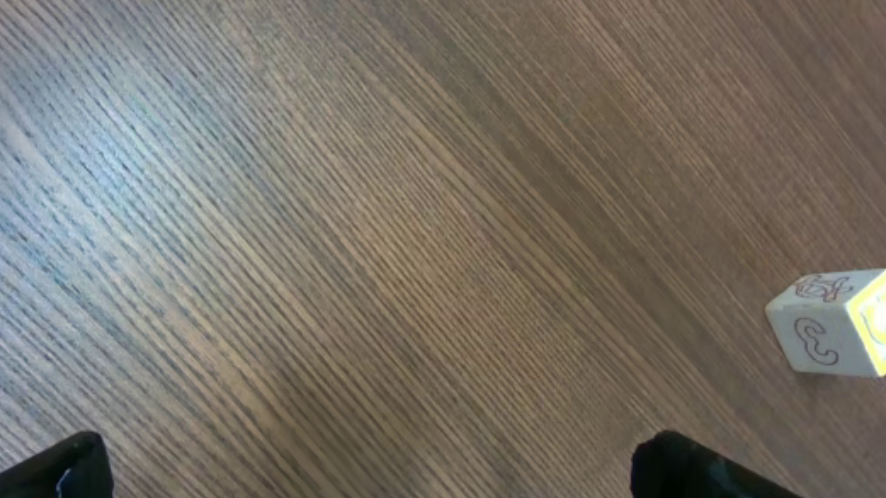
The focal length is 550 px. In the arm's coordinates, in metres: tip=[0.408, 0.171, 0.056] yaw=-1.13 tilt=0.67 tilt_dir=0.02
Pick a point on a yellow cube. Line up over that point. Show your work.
Yellow cube: pixel (844, 322)
Spot straight below the gripper: (307, 414)
Gap right in the image ~ 0.187 m
Gap up in the image ~ 0.029 m
Image right, in the arm's axes = (cos(yaw), sin(yaw)) = (cos(-1.13), sin(-1.13)) = (0.427, -0.904)
Image up, in the arm's axes = (-sin(yaw), cos(yaw)) = (0.904, 0.427)
Move = gap right * image right + gap up * image up = 0.187 * (0.427, -0.904) + 0.029 * (0.904, 0.427) = (0.106, -0.157) m
Target = tip + move = (0.408, 0.171) + (0.106, -0.157) = (0.514, 0.014) m
Length of the move = sqrt(0.106**2 + (-0.157)**2) = 0.189 m
Already lined up (within 0.02 m)? 0.189 >= 0.02, so no
